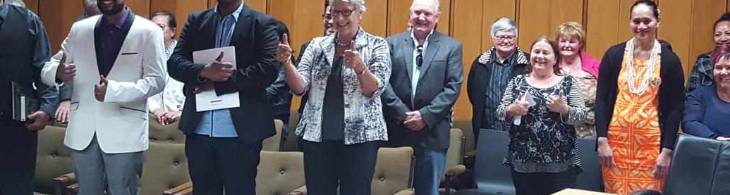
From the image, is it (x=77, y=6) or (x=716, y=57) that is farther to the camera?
(x=77, y=6)

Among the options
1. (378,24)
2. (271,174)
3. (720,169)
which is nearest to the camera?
(720,169)

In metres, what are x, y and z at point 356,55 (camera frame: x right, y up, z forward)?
(-0.03, 0.17, 4.13)

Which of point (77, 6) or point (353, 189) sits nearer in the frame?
point (353, 189)

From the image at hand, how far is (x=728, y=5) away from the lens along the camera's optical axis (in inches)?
252

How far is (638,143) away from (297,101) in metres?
2.94

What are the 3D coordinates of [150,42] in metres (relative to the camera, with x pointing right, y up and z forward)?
(-0.86, 0.22, 4.24)

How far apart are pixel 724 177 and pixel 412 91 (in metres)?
1.37

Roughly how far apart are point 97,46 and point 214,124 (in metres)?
0.58

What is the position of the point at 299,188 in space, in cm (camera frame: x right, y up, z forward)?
(-29, -40, 465)

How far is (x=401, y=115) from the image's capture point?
4501 millimetres

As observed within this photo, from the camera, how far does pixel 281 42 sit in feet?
13.9

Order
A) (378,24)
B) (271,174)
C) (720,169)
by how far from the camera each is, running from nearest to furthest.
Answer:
(720,169) → (271,174) → (378,24)

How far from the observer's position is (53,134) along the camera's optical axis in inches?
198

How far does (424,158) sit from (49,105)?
1623 mm

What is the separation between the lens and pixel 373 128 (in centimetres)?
427

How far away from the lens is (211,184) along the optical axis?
13.9 feet

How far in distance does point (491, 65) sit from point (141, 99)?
1750mm

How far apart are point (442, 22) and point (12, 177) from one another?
333 centimetres

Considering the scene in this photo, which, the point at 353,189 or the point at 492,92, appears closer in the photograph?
the point at 353,189

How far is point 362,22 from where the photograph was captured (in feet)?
23.2

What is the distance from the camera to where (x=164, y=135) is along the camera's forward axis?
17.3 feet

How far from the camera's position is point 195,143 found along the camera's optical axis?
13.9 ft
